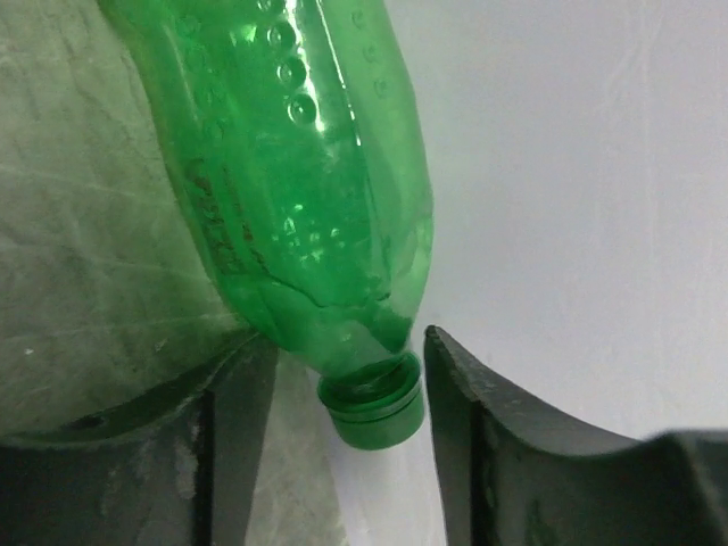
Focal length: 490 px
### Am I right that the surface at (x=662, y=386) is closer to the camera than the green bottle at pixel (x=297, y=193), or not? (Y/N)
N

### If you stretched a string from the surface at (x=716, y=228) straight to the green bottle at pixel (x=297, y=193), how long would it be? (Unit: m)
Around 0.106 m.

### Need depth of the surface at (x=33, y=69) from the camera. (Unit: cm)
Its depth is about 9.7 cm.

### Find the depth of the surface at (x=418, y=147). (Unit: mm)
Maybe 118 mm.

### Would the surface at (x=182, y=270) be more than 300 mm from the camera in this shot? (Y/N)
N

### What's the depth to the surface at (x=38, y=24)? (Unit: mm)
The camera is 98 mm from the surface at (x=38, y=24).

